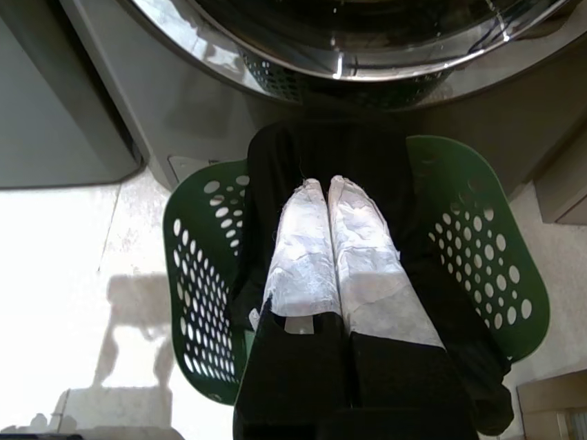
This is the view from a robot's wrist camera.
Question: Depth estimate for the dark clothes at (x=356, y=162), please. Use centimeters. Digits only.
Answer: 49.8

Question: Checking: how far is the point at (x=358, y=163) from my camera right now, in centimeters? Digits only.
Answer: 49.9

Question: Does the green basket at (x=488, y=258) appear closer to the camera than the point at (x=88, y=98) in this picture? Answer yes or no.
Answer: yes

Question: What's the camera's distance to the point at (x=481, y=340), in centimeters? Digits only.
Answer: 42.1

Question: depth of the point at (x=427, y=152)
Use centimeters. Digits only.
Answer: 54.4

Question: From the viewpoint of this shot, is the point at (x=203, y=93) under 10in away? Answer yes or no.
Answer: no

